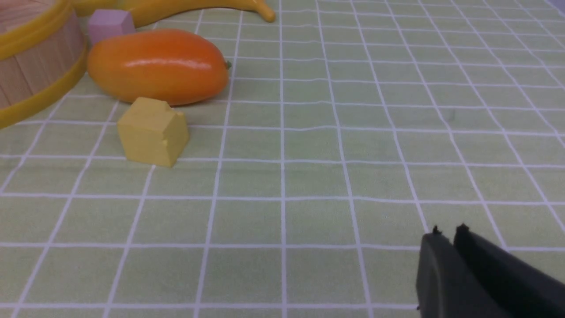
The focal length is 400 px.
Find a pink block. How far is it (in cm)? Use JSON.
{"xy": [109, 24], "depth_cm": 38.8}
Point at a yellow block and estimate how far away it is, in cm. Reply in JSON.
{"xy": [152, 132], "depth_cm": 28.4}
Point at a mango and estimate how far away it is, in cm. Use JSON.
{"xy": [159, 66], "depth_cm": 32.7}
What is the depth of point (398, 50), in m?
0.448
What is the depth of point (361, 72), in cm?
41.3
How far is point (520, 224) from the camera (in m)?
0.284
